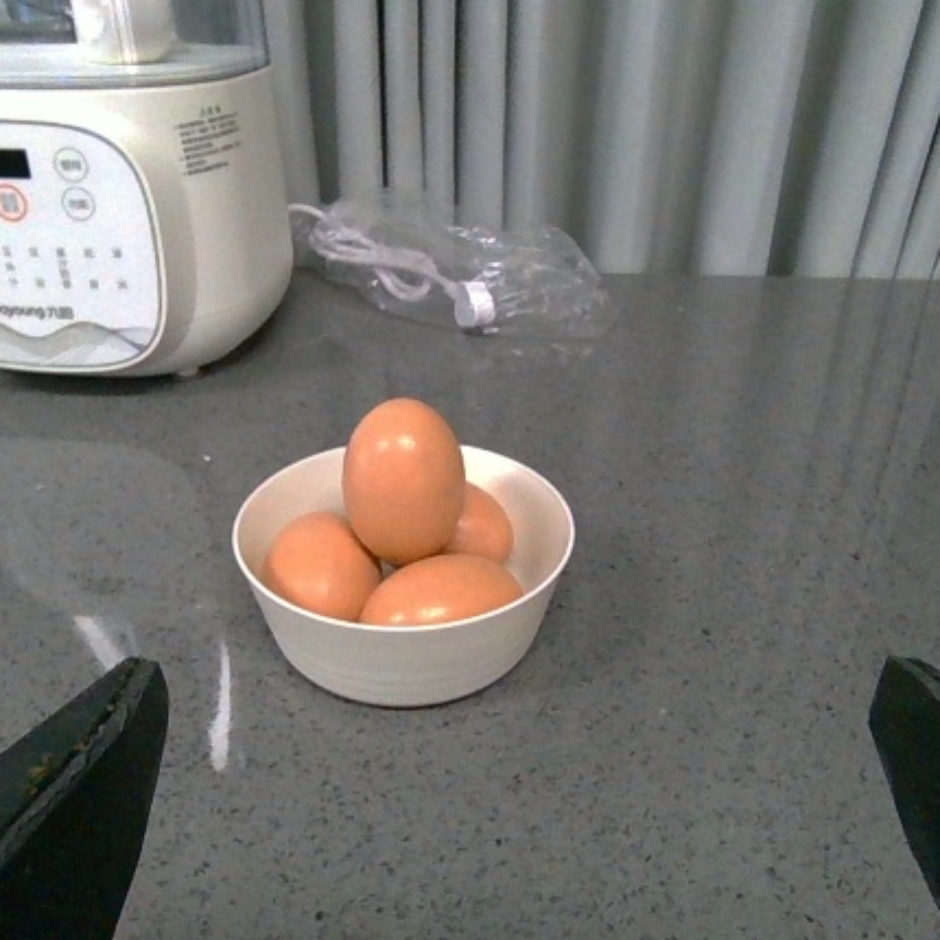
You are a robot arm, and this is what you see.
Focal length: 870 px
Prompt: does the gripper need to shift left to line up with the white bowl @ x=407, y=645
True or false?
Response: true

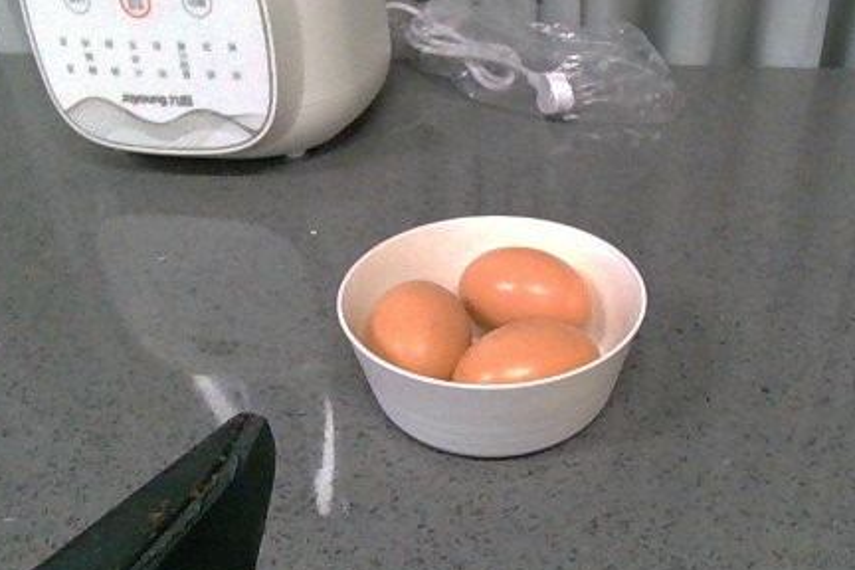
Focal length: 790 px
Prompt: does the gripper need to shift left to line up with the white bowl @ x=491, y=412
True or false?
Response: true

